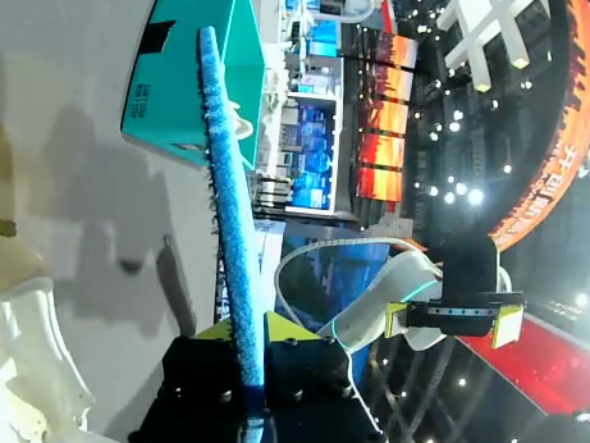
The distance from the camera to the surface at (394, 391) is 624.1 centimeters.
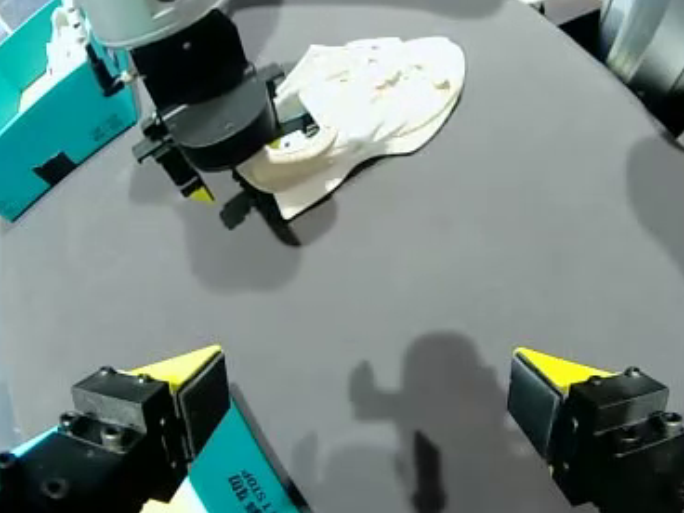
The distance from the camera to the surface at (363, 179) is 41.4 centimeters.
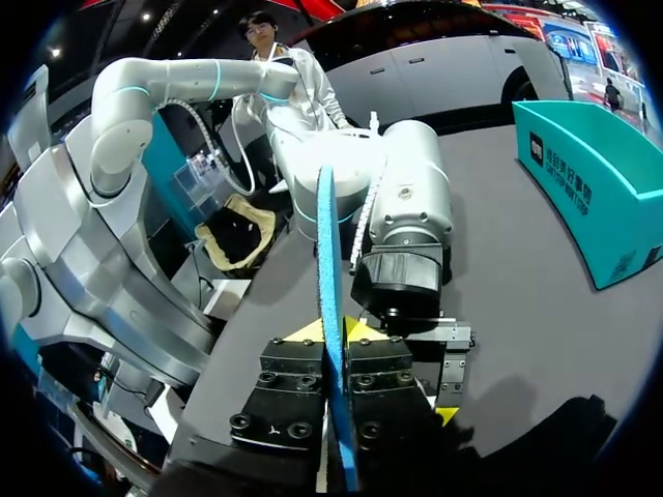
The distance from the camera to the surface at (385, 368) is 7.3 centimeters.
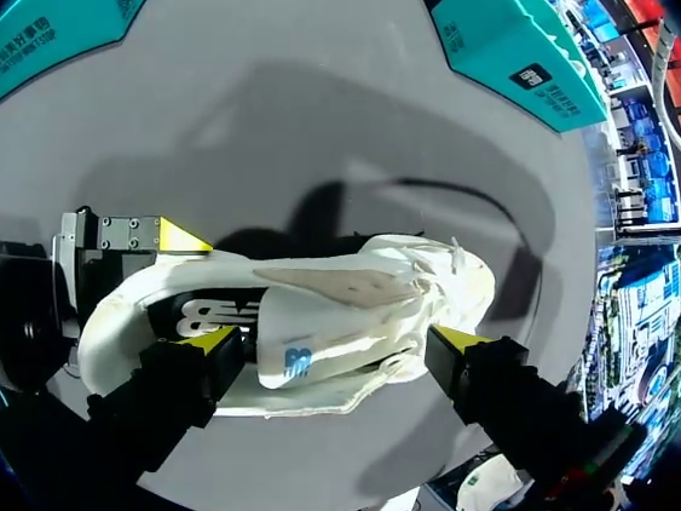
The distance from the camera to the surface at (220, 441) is 17.6 centimeters.
